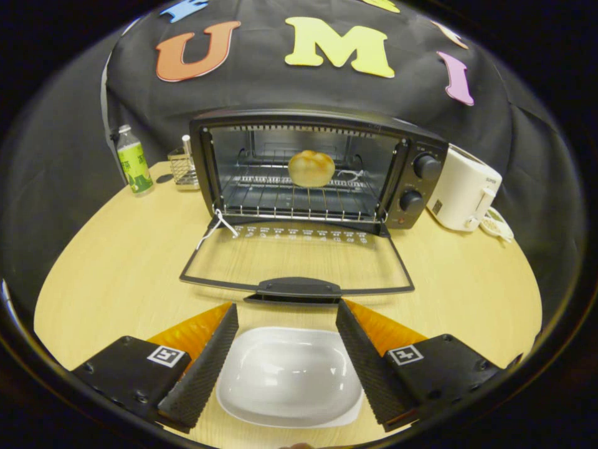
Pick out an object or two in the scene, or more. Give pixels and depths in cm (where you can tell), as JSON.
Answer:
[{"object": "coiled cord", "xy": [498, 225]}, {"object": "round golden bun", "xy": [311, 168], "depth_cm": 27.4}, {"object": "empty white dish", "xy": [288, 377], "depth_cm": 13.6}, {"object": "green-labelled bottle", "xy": [132, 160], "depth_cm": 31.0}, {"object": "wire rack", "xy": [294, 202]}, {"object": "wooden table", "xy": [119, 275], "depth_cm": 20.6}]

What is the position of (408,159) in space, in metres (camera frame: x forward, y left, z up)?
(0.219, -0.139, 0.095)

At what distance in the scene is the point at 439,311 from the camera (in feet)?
0.66

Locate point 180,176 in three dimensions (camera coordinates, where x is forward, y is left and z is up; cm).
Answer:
(38.3, 25.8, 12.6)

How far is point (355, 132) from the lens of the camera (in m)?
0.20

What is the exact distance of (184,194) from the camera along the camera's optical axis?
1.276 feet

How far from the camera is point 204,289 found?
0.22m

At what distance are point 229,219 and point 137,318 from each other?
21.3cm

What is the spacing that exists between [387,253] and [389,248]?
0.01m

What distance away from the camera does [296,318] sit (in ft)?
0.64

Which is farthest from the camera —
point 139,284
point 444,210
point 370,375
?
point 444,210

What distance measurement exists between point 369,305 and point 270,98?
0.61 metres

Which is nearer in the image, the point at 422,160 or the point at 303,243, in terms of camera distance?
the point at 422,160

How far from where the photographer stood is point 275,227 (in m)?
0.32

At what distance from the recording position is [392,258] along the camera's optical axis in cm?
27.7

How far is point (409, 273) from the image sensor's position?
0.26 m

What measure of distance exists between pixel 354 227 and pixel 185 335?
0.894 feet

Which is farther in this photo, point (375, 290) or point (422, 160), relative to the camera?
point (422, 160)
